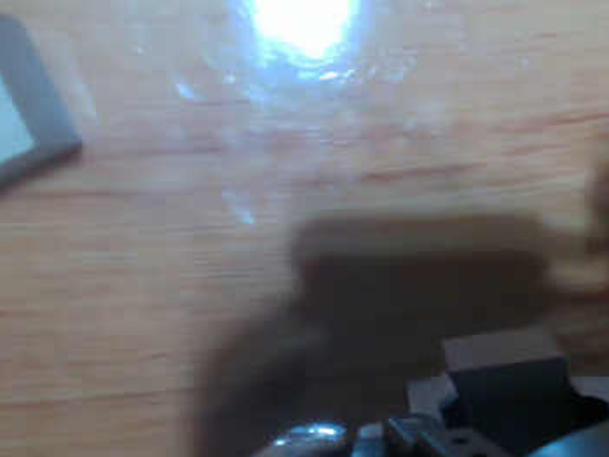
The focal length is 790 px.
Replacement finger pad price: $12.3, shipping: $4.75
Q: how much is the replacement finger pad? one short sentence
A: The replacement finger pad costs $12.3.
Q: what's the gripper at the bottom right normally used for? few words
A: grasping and holding objects
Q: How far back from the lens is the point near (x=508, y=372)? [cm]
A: 15.8 cm.
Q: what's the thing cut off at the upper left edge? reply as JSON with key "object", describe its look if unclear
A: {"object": "corner of a dark grey-edged item with a pale face"}
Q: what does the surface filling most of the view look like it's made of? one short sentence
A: It looks like wood with a glossy finish.
